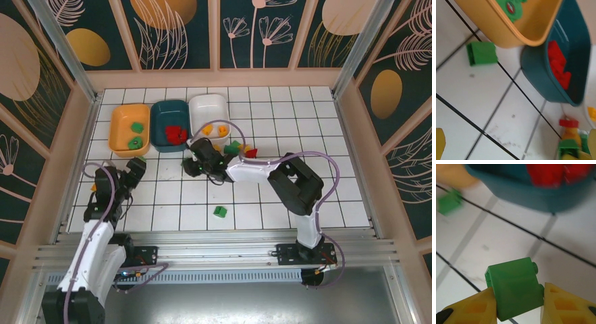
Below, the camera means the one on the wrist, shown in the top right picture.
Tell me if the stray green brick located at (482, 53) would slide into a 6.3 centimetres opening without touching the sides. (Y/N)
Y
Camera distance of the stray green brick located at (482, 53)? Answer in cm. A rough figure will do. Write numbers in words.
twenty centimetres
